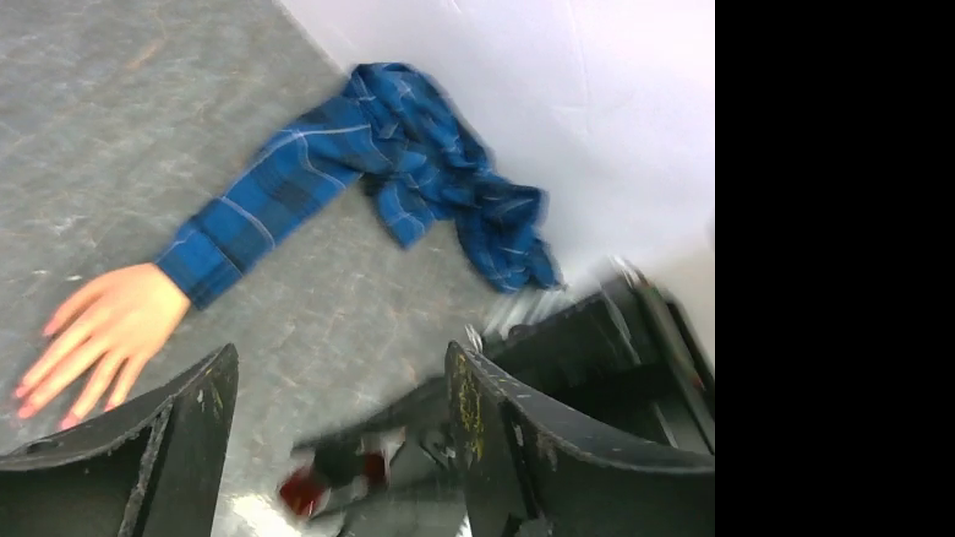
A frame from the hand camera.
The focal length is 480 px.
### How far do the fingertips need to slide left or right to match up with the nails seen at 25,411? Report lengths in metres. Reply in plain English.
Relative to the jaws, the side-to-side position of the nails seen at 25,411 is 0.259 m left.

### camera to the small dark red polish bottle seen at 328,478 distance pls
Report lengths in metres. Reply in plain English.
The estimated depth of the small dark red polish bottle seen at 328,478 from the camera is 0.164 m.

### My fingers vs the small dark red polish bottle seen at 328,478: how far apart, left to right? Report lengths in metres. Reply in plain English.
The side offset from the fingertips to the small dark red polish bottle seen at 328,478 works out to 0.005 m left.

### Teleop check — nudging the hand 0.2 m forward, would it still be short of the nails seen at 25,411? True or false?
False

